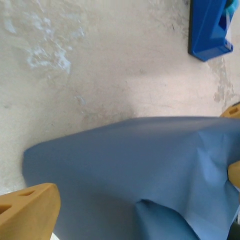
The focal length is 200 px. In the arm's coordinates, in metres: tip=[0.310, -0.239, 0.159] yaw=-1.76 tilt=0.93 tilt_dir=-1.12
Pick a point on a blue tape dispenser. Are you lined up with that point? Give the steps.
Blue tape dispenser: pixel (208, 30)
Where the gripper would land, going straight down: (140, 188)
Offset right in the picture: about 0.259 m
Offset up in the picture: about 0.207 m
Picture right, in the arm's axes = (cos(yaw), sin(yaw)) = (cos(-1.76), sin(-1.76)) = (-0.188, -0.982)
Picture up, in the arm's axes = (-sin(yaw), cos(yaw)) = (0.982, -0.188)
Move = offset right * picture right + offset up * picture up = 0.259 * (-0.188, -0.982) + 0.207 * (0.982, -0.188) = (0.155, -0.293) m
Goal = tip + move = (0.310, -0.239) + (0.155, -0.293) = (0.465, -0.532) m
Length of the move = sqrt(0.155^2 + (-0.293)^2) = 0.331 m
Lined up (within 0.02 m)? 0.331 >= 0.02, so no
